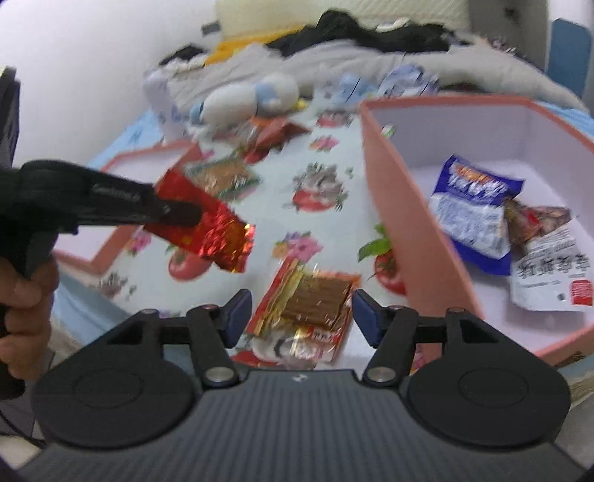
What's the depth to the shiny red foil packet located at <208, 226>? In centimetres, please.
22.6 cm

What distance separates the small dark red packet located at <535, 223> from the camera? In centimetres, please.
21.3 cm

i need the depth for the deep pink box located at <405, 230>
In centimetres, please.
21.8 cm

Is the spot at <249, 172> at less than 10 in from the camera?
no

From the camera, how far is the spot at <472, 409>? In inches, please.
1.5 in

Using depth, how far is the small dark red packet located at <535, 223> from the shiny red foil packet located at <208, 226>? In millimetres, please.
326 mm

